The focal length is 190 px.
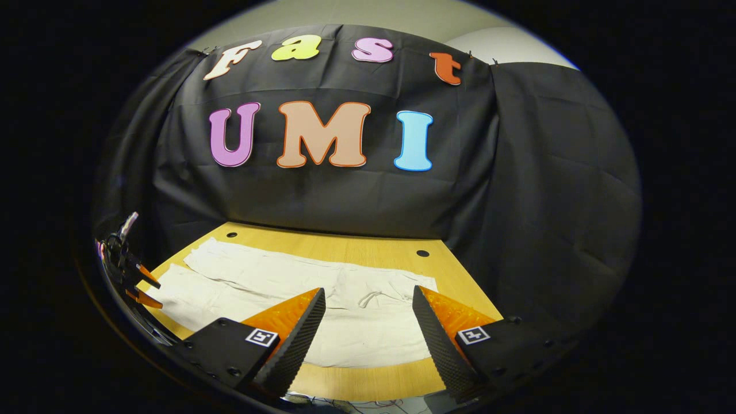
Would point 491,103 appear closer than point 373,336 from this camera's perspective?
No

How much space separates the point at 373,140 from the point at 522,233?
30.57 inches

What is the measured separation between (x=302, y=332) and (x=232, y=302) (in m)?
0.39

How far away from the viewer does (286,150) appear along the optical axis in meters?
0.60

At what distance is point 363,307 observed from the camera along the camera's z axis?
1.289 ft

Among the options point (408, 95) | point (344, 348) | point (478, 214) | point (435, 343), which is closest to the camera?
point (435, 343)

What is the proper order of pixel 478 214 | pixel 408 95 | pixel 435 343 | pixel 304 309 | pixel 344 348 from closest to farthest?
pixel 435 343, pixel 304 309, pixel 344 348, pixel 408 95, pixel 478 214

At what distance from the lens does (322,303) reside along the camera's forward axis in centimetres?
13.2

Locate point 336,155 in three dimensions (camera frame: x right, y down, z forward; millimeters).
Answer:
(-116, -231, 631)

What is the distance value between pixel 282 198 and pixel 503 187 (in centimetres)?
98.5

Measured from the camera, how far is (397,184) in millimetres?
698

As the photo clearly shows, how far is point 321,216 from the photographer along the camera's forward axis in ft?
2.39

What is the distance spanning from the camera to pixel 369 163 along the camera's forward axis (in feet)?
2.16

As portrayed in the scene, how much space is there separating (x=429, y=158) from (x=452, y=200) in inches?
9.02

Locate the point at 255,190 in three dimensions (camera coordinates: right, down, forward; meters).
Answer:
(-0.468, -0.099, 0.653)

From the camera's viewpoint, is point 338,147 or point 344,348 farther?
point 338,147

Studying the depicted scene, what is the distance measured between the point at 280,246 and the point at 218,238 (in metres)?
0.30

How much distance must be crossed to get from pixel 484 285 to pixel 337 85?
1.21 meters

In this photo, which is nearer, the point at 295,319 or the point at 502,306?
the point at 295,319

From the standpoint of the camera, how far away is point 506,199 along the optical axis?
704 millimetres

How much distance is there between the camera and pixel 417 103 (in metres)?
0.58

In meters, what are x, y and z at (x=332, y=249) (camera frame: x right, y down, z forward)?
(-0.135, 0.157, 0.654)

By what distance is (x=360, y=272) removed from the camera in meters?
0.54
